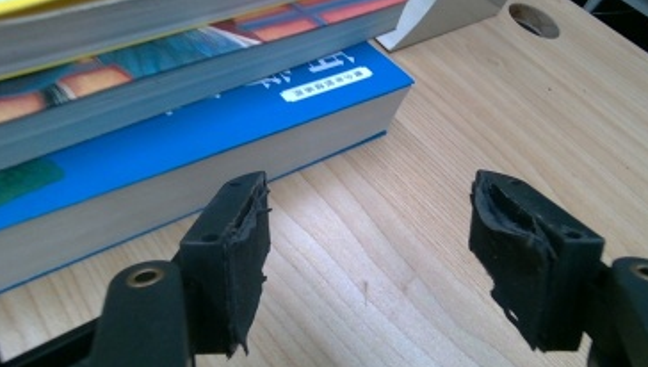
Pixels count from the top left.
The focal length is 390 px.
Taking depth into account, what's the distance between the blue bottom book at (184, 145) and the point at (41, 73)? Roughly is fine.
Approximately 0.05 m
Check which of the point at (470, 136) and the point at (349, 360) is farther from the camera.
The point at (470, 136)
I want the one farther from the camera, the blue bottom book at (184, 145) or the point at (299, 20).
The point at (299, 20)
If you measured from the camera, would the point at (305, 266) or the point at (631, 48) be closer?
The point at (305, 266)
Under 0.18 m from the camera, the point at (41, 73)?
Yes
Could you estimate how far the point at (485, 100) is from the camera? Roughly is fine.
Approximately 0.25 m
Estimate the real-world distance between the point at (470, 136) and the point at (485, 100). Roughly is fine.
Approximately 0.04 m
